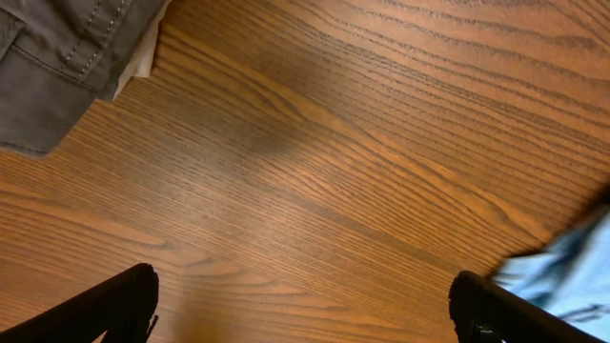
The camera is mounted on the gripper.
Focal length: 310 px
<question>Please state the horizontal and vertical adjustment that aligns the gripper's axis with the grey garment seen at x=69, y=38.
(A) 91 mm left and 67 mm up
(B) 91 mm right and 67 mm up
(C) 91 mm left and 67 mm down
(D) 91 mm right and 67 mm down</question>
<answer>(A) 91 mm left and 67 mm up</answer>
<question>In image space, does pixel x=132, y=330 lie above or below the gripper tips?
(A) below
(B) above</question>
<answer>(A) below</answer>
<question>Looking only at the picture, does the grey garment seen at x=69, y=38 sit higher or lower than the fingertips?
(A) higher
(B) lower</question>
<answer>(A) higher</answer>
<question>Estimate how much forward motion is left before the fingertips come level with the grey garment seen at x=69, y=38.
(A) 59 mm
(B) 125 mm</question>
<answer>(A) 59 mm</answer>
